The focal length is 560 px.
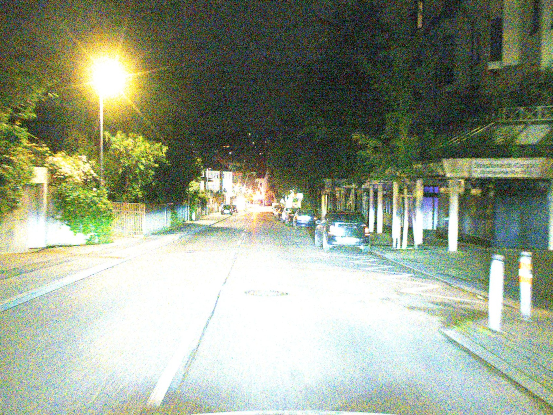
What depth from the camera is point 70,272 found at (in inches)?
480

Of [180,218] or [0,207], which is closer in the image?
[0,207]

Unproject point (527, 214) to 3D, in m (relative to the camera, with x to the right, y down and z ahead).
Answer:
(8.77, 0.22, 19.55)

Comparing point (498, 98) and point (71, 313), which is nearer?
point (71, 313)

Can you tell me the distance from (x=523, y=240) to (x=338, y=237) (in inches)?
252

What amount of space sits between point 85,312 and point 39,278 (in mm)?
3647

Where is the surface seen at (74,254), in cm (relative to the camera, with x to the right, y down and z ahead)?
(-620, 137, 1707)

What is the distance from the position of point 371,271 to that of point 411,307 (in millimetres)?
5077

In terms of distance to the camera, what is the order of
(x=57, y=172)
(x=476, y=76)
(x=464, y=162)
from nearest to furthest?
1. (x=464, y=162)
2. (x=57, y=172)
3. (x=476, y=76)

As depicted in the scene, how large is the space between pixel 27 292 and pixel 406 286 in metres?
7.12

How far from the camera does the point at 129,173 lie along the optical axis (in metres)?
25.6

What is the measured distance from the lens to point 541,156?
17336 mm

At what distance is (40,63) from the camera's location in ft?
53.6

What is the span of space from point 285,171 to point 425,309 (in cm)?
4989

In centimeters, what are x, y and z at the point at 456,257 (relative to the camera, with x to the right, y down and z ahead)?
(568, 151, 1767)

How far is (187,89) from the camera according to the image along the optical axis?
28.0m

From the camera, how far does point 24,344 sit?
6.23 m

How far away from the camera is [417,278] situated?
12766 millimetres

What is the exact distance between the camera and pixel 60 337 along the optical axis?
656 cm

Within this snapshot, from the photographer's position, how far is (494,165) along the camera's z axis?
17.9 m

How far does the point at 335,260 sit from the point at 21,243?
948 cm

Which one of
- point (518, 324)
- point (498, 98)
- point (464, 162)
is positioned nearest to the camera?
point (518, 324)

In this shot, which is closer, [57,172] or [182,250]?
[182,250]
